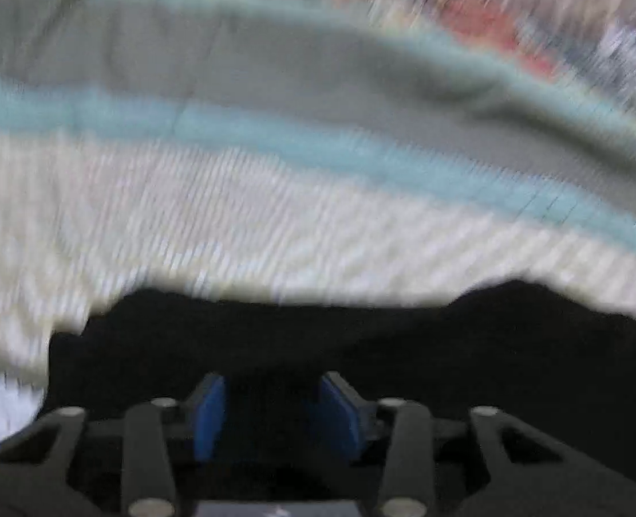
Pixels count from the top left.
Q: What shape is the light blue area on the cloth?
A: A long, slightly curved band
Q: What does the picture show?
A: A robot gripper with blue pads is over a piece of black fabric lying on patterned cloth with cream, light blue and grey bands.
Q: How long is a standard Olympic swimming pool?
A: An Olympic swimming pool is 50 metres long.
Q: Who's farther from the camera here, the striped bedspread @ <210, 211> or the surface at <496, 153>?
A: The surface at <496, 153>.
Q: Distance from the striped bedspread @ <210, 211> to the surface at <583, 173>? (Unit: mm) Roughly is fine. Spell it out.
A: Five hundred eighty-six millimetres.
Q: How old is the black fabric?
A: Can't tell from the photo
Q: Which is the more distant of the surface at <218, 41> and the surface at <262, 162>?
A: The surface at <218, 41>.
